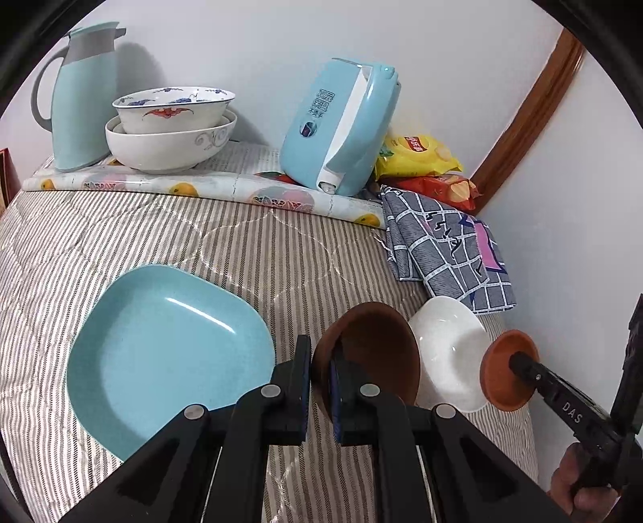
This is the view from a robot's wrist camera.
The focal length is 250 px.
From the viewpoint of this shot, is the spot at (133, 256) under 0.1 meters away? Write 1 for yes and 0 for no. 0
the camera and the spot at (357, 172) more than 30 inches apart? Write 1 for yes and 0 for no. 0
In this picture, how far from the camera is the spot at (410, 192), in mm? Roughly 327 millimeters.
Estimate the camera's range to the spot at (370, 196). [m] I'd estimate 0.387 meters.
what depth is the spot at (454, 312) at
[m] The camera is 0.241 meters from the spot at (454, 312).
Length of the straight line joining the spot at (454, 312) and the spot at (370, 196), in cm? It comes to 23.5 centimeters.
